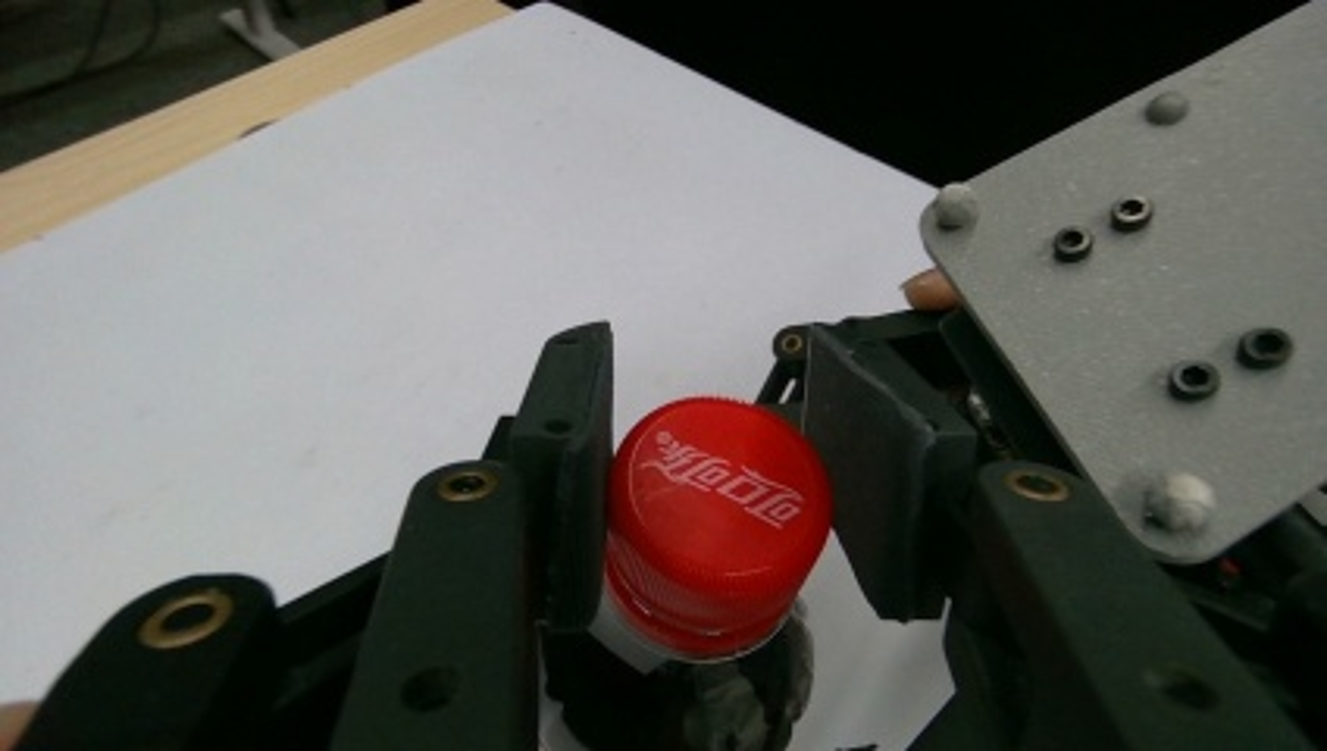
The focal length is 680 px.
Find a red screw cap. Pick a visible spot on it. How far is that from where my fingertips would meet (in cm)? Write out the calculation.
Where the fingertips would meet: at (721, 420), depth ≈ 11.4 cm
Red screw cap: at (718, 524), depth ≈ 9.9 cm
Ahead = object depth − fingertip depth = 9.9 − 11.4 = -1.5 cm
Right of the fingertips ≈ -0.2 cm
Down from the fingertips ≈ 1.4 cm
Distance = √(ahead² + right² + down²) = √((-1.5)² + (-0.2)² + 1.4²) = 2.1 cm
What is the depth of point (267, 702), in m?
0.061
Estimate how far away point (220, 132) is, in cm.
43.3
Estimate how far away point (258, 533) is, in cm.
27.7
